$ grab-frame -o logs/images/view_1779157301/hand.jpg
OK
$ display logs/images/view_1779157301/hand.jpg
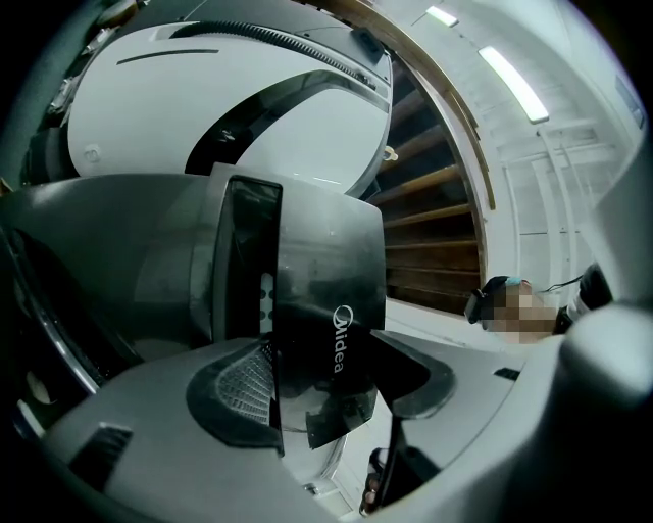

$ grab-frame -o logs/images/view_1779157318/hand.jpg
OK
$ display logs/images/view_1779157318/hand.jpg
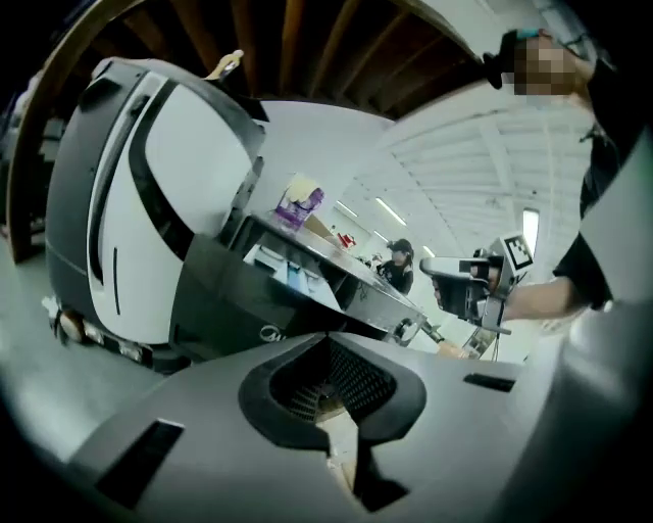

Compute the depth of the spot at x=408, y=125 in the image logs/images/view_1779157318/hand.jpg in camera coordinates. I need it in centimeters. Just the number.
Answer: 124.8
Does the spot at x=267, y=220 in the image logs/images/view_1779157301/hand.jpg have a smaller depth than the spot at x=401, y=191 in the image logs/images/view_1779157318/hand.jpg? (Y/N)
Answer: Y
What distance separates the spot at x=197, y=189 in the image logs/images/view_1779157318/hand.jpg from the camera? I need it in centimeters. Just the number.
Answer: 30.4
